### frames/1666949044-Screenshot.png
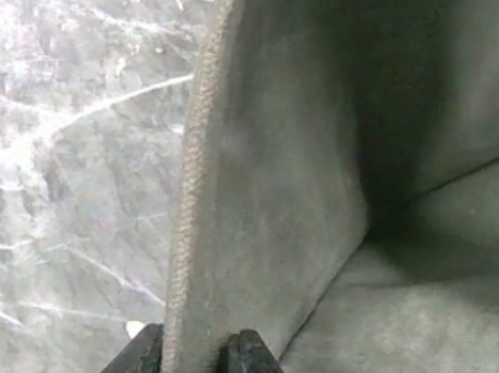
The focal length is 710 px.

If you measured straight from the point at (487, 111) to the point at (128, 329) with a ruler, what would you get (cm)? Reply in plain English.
A straight line from the point at (487, 111) to the point at (128, 329) would be 16.1 cm long.
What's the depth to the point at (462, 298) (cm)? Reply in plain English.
The depth of the point at (462, 298) is 27.1 cm.
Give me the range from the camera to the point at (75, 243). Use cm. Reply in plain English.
From where the picture was taken, the point at (75, 243) is about 27.1 cm away.
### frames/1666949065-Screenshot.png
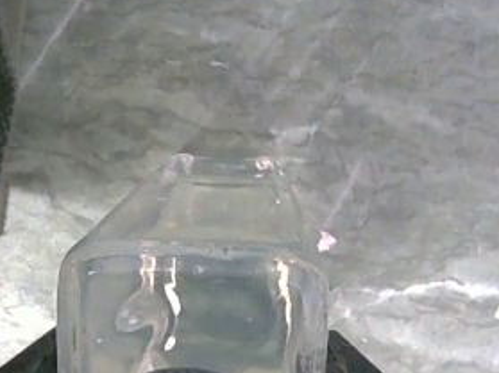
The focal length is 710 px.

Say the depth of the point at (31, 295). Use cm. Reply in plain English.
In this image, the depth of the point at (31, 295) is roughly 28.2 cm.
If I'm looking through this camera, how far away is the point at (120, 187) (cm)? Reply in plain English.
The point at (120, 187) has a depth from the camera of 27.4 cm.
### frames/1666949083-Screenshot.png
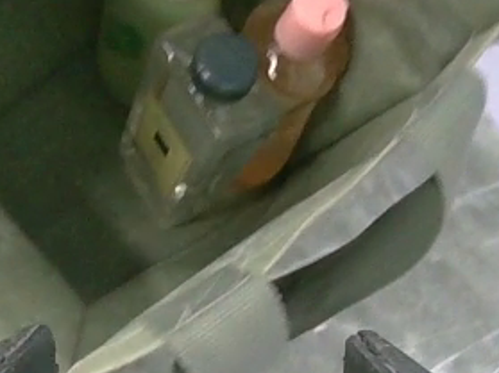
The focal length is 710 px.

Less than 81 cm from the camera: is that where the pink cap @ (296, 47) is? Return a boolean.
True
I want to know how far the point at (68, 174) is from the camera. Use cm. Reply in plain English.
The point at (68, 174) has a depth from the camera of 51.3 cm.
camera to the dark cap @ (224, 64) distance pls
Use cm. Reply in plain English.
In this image, the depth of the dark cap @ (224, 64) is roughly 37.2 cm.
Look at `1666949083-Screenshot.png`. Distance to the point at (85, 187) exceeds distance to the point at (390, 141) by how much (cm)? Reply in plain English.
The depth of the point at (85, 187) minus the depth of the point at (390, 141) comes out to 25.1 cm.
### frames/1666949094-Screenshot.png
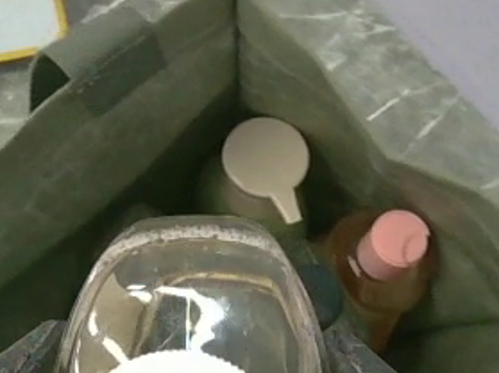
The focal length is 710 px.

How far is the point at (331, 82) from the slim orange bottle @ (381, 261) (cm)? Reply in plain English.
Measured in 3D, the distance from the point at (331, 82) to the slim orange bottle @ (381, 261) is 10.2 cm.
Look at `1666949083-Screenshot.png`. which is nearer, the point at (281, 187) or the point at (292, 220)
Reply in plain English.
For the point at (281, 187) versus the point at (292, 220), closer to the camera is the point at (292, 220).
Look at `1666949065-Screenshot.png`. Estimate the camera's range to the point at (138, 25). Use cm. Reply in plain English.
Looking through the camera, the point at (138, 25) is about 26.5 cm away.
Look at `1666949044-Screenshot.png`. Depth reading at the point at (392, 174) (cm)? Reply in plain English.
The z-distance from the camera to the point at (392, 174) is 27.9 cm.
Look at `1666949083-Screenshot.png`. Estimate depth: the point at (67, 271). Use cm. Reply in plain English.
From where the picture was taken, the point at (67, 271) is about 48.8 cm away.
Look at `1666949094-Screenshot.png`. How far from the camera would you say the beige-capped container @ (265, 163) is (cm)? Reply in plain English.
As far as I can tell, the beige-capped container @ (265, 163) is 39.3 cm from the camera.
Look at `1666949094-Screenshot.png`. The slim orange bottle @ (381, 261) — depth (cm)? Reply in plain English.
The z-distance from the camera to the slim orange bottle @ (381, 261) is 36.2 cm.
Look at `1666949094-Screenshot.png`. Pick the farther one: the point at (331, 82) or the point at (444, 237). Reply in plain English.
Seen from the camera, of the point at (331, 82) and the point at (444, 237) the further one is the point at (444, 237).
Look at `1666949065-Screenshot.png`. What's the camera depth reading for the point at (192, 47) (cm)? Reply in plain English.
Looking through the camera, the point at (192, 47) is about 26.6 cm away.
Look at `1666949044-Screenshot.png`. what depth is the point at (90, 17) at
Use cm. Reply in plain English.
The range from the camera to the point at (90, 17) is 26.4 cm.
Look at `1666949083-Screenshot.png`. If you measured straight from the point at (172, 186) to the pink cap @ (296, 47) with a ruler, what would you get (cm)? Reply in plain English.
A straight line from the point at (172, 186) to the pink cap @ (296, 47) would be 13.0 cm long.
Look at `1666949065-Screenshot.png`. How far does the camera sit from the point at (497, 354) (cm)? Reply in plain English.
The range from the camera to the point at (497, 354) is 28.0 cm.
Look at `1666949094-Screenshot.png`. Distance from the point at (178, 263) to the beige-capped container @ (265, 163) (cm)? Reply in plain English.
Straight-line distance, the beige-capped container @ (265, 163) to the point at (178, 263): 26.8 cm.
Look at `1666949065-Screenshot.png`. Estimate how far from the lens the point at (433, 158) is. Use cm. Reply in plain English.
The point at (433, 158) has a depth from the camera of 26.9 cm.
